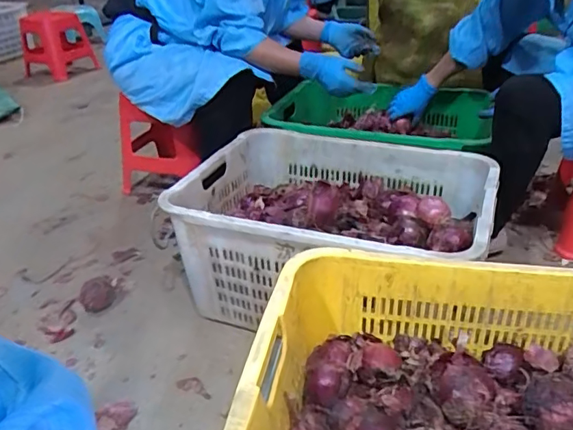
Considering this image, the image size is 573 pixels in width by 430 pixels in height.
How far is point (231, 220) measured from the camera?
0.898m

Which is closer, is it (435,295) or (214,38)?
(435,295)

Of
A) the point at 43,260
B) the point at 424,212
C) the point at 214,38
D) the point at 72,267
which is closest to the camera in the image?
the point at 424,212

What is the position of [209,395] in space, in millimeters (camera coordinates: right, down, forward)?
(-141, 329, 951)

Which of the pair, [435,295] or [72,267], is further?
[72,267]

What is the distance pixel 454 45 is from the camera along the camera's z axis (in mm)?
1332

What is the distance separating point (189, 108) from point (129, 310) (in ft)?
1.624

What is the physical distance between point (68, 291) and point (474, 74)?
3.898ft

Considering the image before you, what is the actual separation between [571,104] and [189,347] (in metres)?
0.896

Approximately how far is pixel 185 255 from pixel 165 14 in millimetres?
607

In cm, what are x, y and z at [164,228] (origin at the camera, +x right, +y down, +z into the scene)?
(-33.8, 3.7, 145.7)

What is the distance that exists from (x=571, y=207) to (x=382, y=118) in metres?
0.543

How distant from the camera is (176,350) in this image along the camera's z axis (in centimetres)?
105.7

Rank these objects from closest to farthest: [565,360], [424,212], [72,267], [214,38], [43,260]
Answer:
[565,360], [424,212], [214,38], [72,267], [43,260]

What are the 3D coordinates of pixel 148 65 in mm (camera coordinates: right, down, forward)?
(-340, -370, 1298)

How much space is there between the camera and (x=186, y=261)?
1036 mm

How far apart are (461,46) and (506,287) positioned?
2.735 feet

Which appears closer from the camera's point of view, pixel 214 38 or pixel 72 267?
pixel 214 38

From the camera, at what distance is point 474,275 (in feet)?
2.426

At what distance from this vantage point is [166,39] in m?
1.263

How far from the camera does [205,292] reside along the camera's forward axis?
106.6 centimetres

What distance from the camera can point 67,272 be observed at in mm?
1293

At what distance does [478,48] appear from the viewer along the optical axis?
1.346 metres
